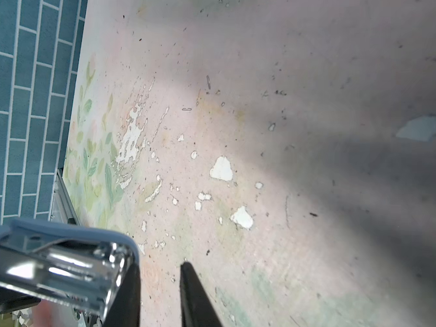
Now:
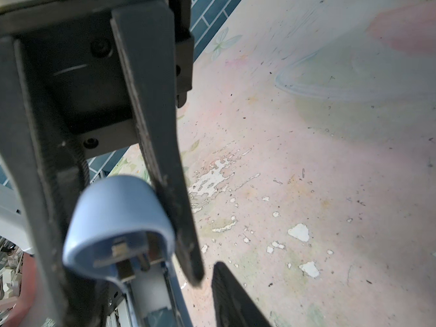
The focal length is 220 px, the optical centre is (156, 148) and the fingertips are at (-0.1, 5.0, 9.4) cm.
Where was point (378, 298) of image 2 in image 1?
[330, 237]
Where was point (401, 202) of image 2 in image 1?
[333, 65]
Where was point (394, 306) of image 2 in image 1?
[353, 244]
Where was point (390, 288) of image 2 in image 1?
[343, 214]
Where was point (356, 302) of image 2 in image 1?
[303, 250]
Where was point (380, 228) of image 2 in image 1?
[312, 123]
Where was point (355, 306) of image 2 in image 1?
[303, 257]
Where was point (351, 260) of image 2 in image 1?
[286, 188]
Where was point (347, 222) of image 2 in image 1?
[270, 132]
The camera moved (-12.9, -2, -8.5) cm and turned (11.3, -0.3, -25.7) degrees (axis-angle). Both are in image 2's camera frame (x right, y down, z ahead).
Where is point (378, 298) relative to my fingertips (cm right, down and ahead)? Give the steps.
Match in image 1: (330, 237)
Lens distortion: small
Corrected for the turn = (330, 237) rotated by (-11.3, 0.3, 25.7) degrees = (283, 373)
Shift in x = 283 - 378 = -95 px
Pixels from centre = 283 - 156 = 127 px
Depth = (focal length * move right - pixels from centre * move ahead) / shift = (220 * (-12.9) - 127 * (-8.5)) / (-95) = (-2838 - (-1079.5)) / (-95) = -1758.5 / (-95) = 18.5 cm
Right of the camera ~ 18.8 cm
Down from the camera ~ 11.9 cm
From the fingertips = (right, down, depth) - fingertips = (18.8, 11.9, 18.5) - (-0.1, 5.0, 9.4) = (18.9, 6.9, 9.1) cm
Would the fingertips close on that exact spot? no
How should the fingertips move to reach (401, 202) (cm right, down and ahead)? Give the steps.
Match in image 1: (333, 65)
Lens distortion: small
Corrected for the turn = (333, 65) rotated by (-11.3, 0.3, 25.7) degrees = (341, 192)
Shift in x = 341 - 401 = -60 px
Pixels from centre = 341 - 156 = 185 px
Depth = (focal length * move right - pixels from centre * move ahead) / shift = (220 * (-12.9) - 185 * (-8.5)) / (-60) = (-2838 - (-1572.5)) / (-60) = -1265.5 / (-60) = 21.1 cm
Right of the camera ~ 23.6 cm
Down from the camera ~ 4.8 cm
From the fingertips = (right, down, depth) - fingertips = (23.6, 4.8, 21.1) - (-0.1, 5.0, 9.4) = (23.7, -0.2, 11.7) cm
Would the fingertips close on that exact spot? no
